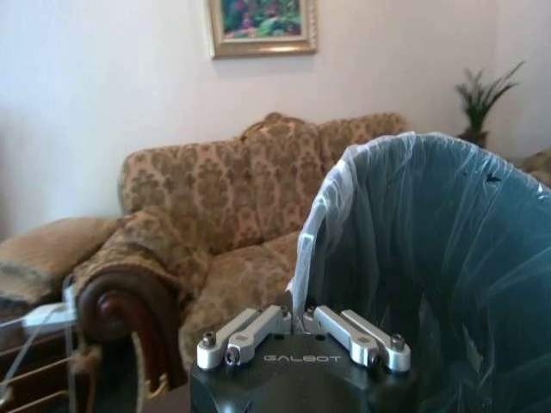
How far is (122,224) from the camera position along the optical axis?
3.841 feet

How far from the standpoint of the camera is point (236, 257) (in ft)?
5.023

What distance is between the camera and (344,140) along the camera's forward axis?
76.37 inches

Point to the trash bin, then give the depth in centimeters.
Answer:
[430,258], 28.1 centimeters

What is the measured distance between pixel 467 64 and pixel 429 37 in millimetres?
531

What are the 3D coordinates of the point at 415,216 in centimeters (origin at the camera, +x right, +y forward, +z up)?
(13.7, 27.6, -0.5)

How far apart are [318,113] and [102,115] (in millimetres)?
1480

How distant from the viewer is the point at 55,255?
1.245m

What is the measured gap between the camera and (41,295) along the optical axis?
3.983ft

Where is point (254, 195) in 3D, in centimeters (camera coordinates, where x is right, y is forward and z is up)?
(-14.2, 175.8, 6.3)

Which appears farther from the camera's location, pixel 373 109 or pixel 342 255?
pixel 373 109

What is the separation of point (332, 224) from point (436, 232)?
115mm

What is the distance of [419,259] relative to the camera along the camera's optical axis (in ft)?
0.926

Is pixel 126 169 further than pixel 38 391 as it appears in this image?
Yes

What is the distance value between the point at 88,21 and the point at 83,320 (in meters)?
1.345

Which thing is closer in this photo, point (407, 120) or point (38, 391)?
point (38, 391)

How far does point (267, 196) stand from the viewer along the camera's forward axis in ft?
5.831

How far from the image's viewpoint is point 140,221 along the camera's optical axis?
1167 mm
